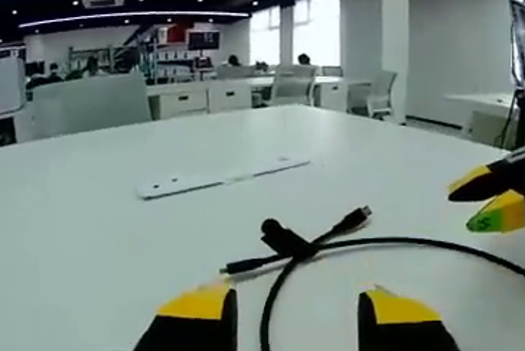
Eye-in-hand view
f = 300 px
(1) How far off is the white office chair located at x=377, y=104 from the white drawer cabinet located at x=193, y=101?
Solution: 224.4 cm
